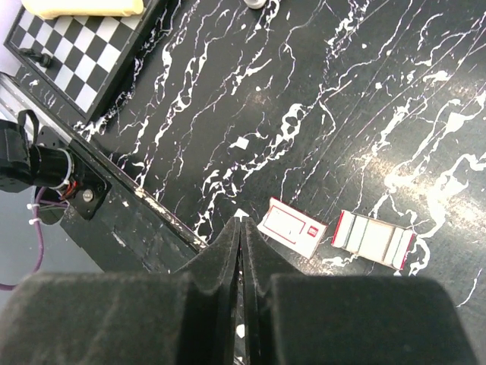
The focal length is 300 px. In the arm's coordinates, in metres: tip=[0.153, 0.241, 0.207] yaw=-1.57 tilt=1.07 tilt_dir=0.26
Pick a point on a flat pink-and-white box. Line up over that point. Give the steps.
Flat pink-and-white box: at (292, 228)
Where the gripper would land: (312, 228)
Error right in the image ≈ -0.021 m
Error up in the image ≈ 0.000 m
Image right, in the arm's axes = (cos(yaw), sin(yaw)) = (cos(-1.57), sin(-1.57)) = (0.001, -1.000)
Image up, in the arm's axes = (-sin(yaw), cos(yaw)) = (1.000, 0.001)
Move = error right · image right + error up · image up = -0.021 · (0.001, -1.000) + 0.000 · (1.000, 0.001) = (0.000, 0.021) m
Target = tip + move = (0.153, 0.241) + (0.000, 0.021) = (0.153, 0.262) m
Length of the move = √(0.000² + 0.021²) = 0.021 m
Lined up already (within 0.02 m)? 0.021 ≥ 0.02, so no
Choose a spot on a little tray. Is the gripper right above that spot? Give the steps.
Little tray: at (373, 239)
Where the gripper would land: (312, 228)
Error right in the image ≈ 0.059 m
Error up in the image ≈ -0.011 m
Image right, in the arm's axes = (cos(yaw), sin(yaw)) = (cos(-1.57), sin(-1.57)) = (0.001, -1.000)
Image up, in the arm's axes = (-sin(yaw), cos(yaw)) = (1.000, 0.001)
Move = error right · image right + error up · image up = 0.059 · (0.001, -1.000) + (-0.011) · (1.000, 0.001) = (-0.011, -0.059) m
Target = tip + move = (0.153, 0.241) + (-0.011, -0.059) = (0.142, 0.182) m
Length of the move = √((-0.011)² + (-0.059)²) = 0.060 m
Lined up (within 0.02 m)? 0.060 ≥ 0.02, so no
